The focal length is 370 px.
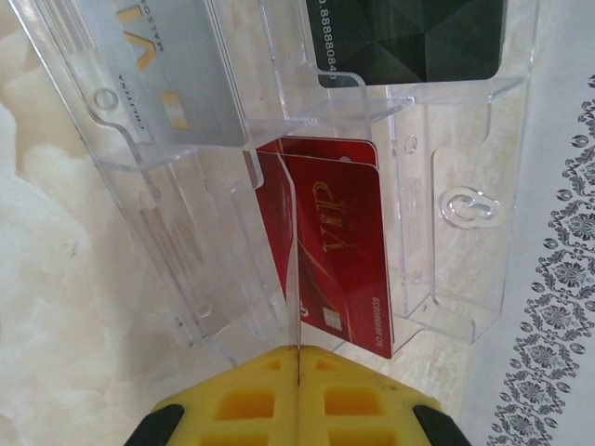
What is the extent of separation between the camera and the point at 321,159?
0.115m

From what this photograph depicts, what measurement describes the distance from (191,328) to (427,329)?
26.4 cm

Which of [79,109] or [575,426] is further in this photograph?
[575,426]

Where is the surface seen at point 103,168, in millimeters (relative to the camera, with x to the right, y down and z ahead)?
(-68, -20, 127)

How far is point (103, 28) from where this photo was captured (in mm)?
110

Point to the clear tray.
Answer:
(466, 204)

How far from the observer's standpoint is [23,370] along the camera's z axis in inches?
5.06

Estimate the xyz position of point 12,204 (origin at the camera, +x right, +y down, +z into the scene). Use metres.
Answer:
(-0.089, -0.007, 0.113)

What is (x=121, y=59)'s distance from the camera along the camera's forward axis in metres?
0.113

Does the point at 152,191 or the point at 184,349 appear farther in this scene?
the point at 184,349

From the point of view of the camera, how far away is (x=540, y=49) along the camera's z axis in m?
0.352

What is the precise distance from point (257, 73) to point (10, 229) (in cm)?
10.8

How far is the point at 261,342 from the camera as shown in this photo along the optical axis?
0.676 feet

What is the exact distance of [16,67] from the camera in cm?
10.4

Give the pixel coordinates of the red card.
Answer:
(340,270)

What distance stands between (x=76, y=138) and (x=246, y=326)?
0.396ft

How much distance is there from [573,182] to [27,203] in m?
0.482

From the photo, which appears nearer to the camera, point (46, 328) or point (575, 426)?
point (46, 328)

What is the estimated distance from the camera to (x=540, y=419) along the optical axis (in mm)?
482
